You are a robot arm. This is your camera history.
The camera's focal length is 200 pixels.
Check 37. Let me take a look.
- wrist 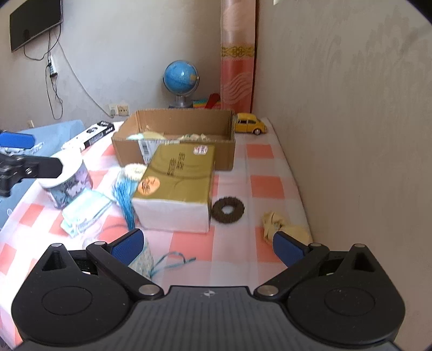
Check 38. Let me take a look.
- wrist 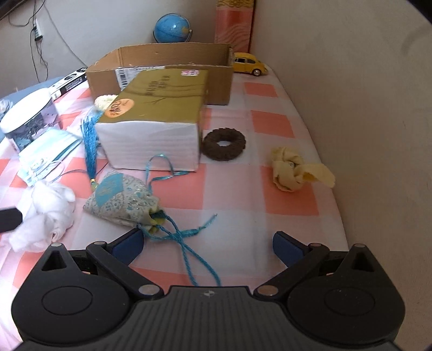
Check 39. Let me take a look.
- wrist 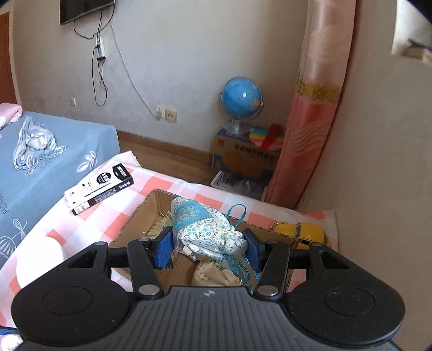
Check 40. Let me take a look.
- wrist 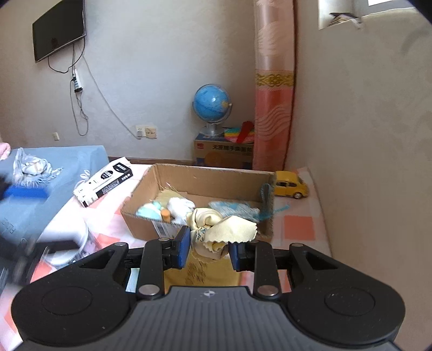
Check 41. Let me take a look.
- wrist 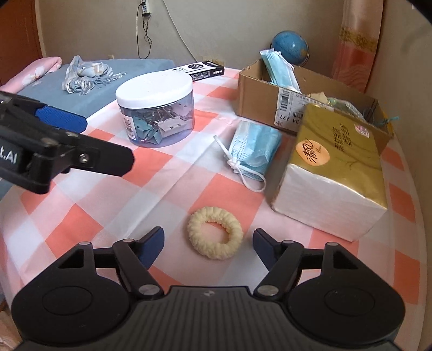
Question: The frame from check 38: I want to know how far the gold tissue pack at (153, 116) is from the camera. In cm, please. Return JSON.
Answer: {"estimate_cm": 15.5}

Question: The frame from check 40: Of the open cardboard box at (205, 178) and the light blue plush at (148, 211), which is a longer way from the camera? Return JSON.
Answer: {"estimate": "open cardboard box"}

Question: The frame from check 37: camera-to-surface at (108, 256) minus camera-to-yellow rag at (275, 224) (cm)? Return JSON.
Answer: {"estimate_cm": -16.8}

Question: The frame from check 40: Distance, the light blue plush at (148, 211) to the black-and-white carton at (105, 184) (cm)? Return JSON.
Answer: {"estimate_cm": 19.9}

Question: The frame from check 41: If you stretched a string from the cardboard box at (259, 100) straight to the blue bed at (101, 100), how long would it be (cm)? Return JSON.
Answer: {"estimate_cm": 60.7}

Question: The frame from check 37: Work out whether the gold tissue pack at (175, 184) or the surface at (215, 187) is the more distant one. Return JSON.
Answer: {"estimate": "surface at (215, 187)"}

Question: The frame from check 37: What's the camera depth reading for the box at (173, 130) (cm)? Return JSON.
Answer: {"estimate_cm": 44.9}

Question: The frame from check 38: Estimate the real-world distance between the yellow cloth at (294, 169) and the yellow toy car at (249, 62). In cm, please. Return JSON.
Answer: {"estimate_cm": 30.7}

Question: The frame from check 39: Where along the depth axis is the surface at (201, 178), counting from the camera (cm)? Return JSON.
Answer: {"estimate_cm": 127.2}

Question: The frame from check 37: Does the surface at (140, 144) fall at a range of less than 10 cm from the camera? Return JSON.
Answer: {"estimate": false}

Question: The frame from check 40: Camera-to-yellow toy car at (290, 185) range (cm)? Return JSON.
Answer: {"estimate_cm": 37.7}

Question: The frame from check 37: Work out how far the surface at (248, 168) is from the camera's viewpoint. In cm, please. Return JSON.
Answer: {"estimate_cm": 36.8}

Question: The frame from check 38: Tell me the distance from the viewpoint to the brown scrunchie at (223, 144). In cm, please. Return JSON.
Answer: {"estimate_cm": 22.0}

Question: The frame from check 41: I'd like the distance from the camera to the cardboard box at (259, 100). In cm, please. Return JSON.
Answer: {"estimate_cm": 24.9}

